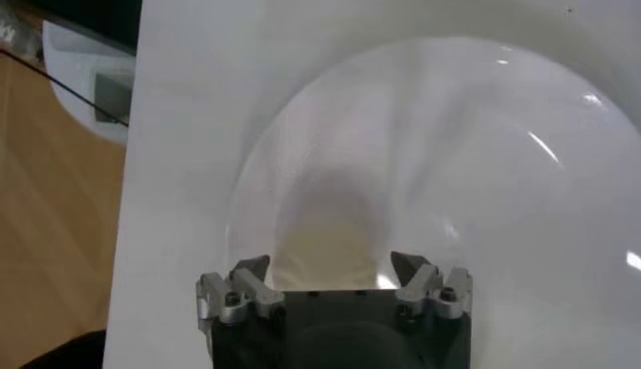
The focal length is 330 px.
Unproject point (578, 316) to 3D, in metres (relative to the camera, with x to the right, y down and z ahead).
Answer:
(0.193, 0.095, 0.247)

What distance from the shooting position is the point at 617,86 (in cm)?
24.8

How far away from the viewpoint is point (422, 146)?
25.5cm

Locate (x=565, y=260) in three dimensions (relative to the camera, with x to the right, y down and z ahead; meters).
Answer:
(0.183, 0.053, 0.247)

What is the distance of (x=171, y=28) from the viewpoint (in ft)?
0.924

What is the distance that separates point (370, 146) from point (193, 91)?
0.514 ft

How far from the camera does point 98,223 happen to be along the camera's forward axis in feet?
3.616

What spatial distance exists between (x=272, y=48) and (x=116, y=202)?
3.450 feet

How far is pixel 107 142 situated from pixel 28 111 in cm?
32.2

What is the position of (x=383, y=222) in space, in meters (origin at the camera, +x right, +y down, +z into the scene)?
(0.047, 0.025, 0.261)

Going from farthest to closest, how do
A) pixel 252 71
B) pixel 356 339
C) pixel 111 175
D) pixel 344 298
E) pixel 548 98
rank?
pixel 111 175 > pixel 252 71 > pixel 548 98 > pixel 344 298 > pixel 356 339

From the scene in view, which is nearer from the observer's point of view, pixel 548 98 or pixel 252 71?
pixel 548 98

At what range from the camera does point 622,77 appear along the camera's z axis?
0.811 feet

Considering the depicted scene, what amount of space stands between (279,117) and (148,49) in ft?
0.470

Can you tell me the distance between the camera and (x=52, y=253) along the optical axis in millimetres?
1127

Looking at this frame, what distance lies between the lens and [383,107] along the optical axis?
25.0 centimetres

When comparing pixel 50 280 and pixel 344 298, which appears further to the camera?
pixel 50 280

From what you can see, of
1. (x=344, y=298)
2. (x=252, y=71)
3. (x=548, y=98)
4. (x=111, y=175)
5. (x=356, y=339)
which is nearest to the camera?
(x=356, y=339)

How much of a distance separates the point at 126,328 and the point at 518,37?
0.403 metres

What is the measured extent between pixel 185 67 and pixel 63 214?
1.156 metres

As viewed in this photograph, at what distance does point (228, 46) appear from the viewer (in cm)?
27.7

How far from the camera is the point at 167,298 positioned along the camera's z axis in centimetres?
28.1

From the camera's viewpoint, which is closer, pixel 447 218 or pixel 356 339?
pixel 356 339
